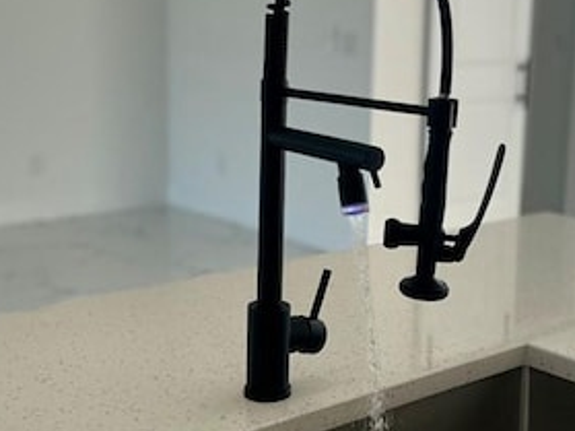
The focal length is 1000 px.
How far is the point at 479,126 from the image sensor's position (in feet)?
17.4

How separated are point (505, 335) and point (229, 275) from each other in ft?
1.66

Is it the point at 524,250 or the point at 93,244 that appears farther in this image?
the point at 93,244

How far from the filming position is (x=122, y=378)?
1.19 metres

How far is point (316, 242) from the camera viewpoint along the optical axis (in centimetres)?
533

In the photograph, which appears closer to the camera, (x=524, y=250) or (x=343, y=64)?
(x=524, y=250)

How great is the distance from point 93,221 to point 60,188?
311 millimetres

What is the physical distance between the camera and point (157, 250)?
539 cm

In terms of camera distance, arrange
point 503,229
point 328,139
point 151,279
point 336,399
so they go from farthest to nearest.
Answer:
point 151,279, point 503,229, point 336,399, point 328,139

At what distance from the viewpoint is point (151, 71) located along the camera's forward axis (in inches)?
252

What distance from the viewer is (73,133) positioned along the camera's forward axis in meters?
6.18

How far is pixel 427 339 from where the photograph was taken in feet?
4.37

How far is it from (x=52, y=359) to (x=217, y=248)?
4.19 meters

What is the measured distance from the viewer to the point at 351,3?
194 inches

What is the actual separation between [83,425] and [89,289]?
12.1 ft

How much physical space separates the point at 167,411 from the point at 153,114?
18.0ft

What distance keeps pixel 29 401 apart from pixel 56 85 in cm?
516

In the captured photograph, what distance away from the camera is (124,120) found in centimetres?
637

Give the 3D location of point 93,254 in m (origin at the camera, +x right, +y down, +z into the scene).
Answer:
(-1.00, 0.20, 5.32)

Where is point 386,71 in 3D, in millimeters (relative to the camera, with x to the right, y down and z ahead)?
(489, -712, 4900)

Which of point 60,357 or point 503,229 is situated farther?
point 503,229

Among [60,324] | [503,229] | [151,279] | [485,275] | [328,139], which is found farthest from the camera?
[151,279]

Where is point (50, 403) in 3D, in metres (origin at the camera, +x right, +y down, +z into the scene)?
(-0.26, 0.20, 1.12)
